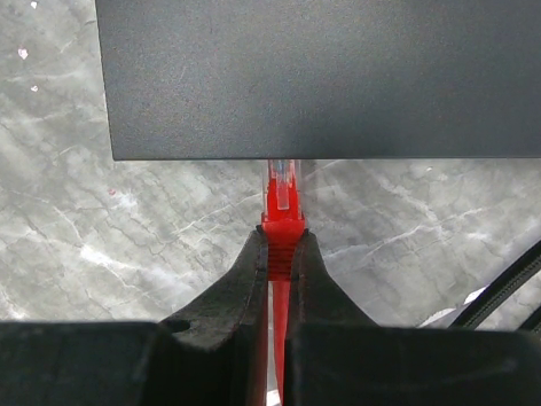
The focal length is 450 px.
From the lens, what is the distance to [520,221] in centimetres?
14.5

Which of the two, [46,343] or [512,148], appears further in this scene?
[512,148]

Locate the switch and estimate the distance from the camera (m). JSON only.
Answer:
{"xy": [383, 52], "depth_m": 0.110}

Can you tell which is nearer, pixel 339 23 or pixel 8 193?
pixel 339 23

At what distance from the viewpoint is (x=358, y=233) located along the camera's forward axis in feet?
0.497

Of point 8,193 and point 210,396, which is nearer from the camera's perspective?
point 210,396

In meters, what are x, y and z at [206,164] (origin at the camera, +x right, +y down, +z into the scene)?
(-0.021, -0.013, 0.150)

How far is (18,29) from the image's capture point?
143 mm

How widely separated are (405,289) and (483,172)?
1.88 inches

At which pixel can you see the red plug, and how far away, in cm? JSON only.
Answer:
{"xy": [282, 195], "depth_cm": 13.7}

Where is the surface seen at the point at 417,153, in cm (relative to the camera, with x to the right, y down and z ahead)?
(3.9, -1.3, 11.7)

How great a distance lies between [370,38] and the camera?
0.110 meters

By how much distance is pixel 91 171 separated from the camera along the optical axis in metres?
0.154

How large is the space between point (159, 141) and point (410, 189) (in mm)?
80

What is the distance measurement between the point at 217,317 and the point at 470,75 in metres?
0.085

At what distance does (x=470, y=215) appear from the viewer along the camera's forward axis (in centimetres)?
14.6

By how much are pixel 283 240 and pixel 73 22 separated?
93 mm

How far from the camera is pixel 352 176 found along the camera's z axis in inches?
5.75

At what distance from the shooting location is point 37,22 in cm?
14.2
